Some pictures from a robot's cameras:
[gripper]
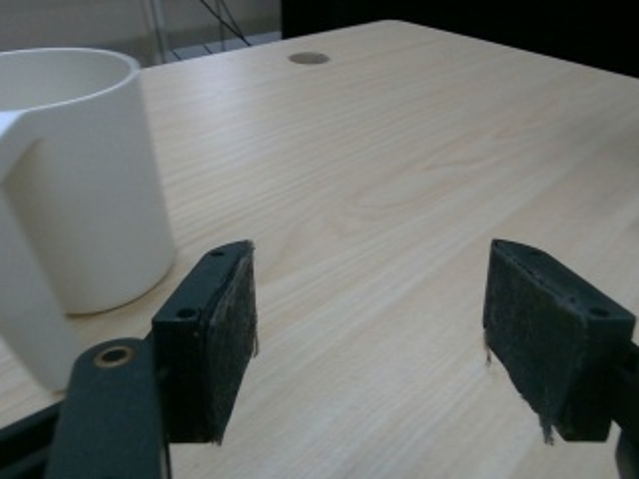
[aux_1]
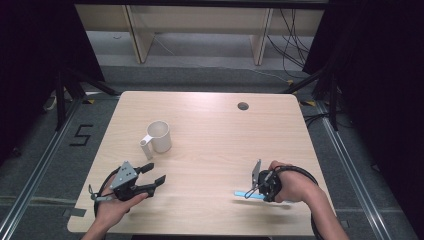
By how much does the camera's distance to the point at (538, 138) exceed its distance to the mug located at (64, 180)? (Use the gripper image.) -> Roughly 194 mm
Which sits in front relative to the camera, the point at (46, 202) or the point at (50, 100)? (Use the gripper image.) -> The point at (46, 202)
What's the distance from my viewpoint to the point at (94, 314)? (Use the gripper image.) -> Roughly 201 mm
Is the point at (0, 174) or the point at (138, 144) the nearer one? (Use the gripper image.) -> The point at (0, 174)
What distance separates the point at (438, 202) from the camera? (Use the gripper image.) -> Roughly 275 mm
